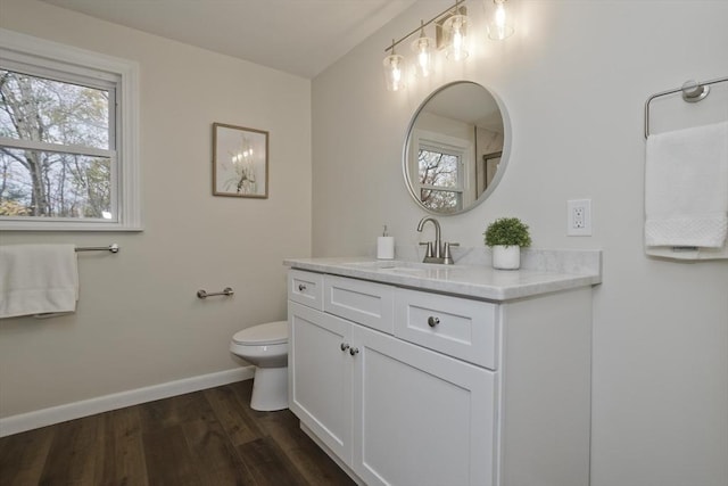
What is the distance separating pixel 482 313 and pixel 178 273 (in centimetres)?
207

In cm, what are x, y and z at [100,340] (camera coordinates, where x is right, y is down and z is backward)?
(-155, 58, -211)

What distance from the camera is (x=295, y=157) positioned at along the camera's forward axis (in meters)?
2.80

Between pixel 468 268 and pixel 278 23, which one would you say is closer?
pixel 468 268

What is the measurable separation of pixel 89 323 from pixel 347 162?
1828 millimetres

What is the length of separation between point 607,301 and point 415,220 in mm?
956

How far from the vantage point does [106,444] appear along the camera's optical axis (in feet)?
5.79

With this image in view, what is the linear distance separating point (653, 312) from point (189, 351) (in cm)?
247

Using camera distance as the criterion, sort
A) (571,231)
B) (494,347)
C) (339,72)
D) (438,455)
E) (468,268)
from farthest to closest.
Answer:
1. (339,72)
2. (468,268)
3. (571,231)
4. (438,455)
5. (494,347)

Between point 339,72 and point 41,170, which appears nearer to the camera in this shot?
point 41,170

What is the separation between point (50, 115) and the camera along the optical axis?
6.61 ft

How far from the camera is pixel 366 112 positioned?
2238mm

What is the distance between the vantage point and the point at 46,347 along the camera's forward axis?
1960 millimetres

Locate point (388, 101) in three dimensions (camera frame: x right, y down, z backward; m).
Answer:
(0.14, -0.82, -2.07)

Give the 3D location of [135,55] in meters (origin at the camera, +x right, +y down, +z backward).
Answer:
(-1.38, -1.14, -2.17)

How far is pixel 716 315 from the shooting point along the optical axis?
97 cm

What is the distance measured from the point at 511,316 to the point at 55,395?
7.97 feet

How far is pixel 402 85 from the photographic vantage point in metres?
1.94

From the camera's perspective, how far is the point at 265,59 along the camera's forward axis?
2.54 m

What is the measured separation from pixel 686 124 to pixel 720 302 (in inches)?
19.6

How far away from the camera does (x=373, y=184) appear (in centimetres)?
219

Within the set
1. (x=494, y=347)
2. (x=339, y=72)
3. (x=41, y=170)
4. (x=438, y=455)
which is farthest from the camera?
(x=339, y=72)

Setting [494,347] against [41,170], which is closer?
[494,347]
